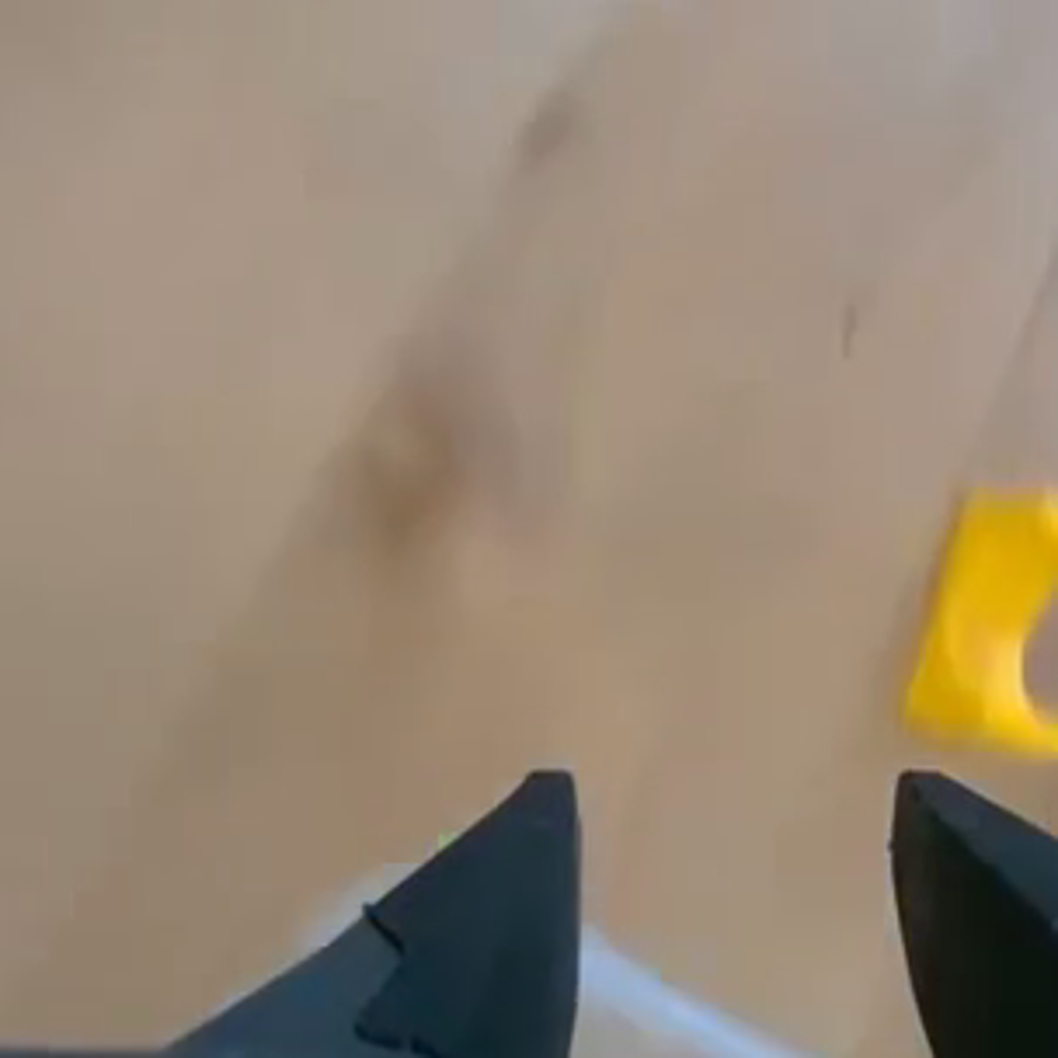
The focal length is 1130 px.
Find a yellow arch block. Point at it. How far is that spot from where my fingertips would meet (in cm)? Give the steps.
Where the fingertips would meet: at (719, 835), depth ≈ 11.0 cm
Yellow arch block: at (1011, 617), depth ≈ 29.6 cm
Forward = object depth − fingertip depth = 29.6 − 11.0 = 18.6 cm
Right of the fingertips ≈ 9.4 cm
Down from the fingertips ≈ -2.4 cm
Total distance = √(forward² + right² + down²) = √(18.6² + 9.4² + (-2.4)²) = 21.0 cm
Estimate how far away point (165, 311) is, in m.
0.21
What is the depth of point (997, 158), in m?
0.32
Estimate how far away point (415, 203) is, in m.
0.24
